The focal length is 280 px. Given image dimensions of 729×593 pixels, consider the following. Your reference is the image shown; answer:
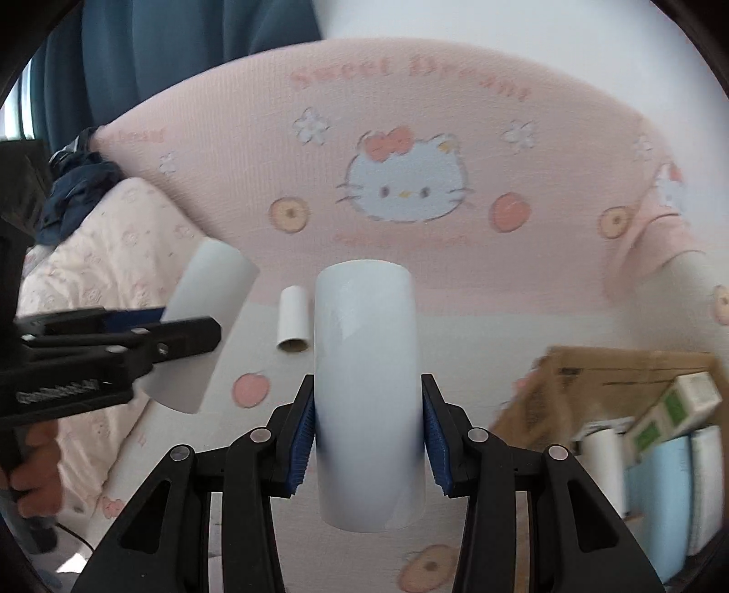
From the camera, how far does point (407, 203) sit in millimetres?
406

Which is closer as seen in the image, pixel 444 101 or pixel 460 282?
pixel 444 101

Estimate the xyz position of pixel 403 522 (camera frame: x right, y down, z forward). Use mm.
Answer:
(12, 68, 69)

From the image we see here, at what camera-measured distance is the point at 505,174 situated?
361mm

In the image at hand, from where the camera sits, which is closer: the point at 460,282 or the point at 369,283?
the point at 369,283

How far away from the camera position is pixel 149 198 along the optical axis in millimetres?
373

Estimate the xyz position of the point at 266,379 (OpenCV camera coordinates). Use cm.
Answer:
(-14.0, 10.4, 36.9)

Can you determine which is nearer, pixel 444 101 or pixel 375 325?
pixel 375 325

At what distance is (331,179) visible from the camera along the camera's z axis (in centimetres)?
38.3

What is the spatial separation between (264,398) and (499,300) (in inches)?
16.60

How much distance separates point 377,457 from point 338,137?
395mm

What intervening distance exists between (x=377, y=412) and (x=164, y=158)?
1.868 ft

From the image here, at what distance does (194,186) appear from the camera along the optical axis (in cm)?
40.4

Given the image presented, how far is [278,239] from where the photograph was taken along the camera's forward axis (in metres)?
0.451

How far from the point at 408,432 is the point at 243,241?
0.472 metres

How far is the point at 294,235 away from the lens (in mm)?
443

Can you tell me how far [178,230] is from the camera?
406 mm
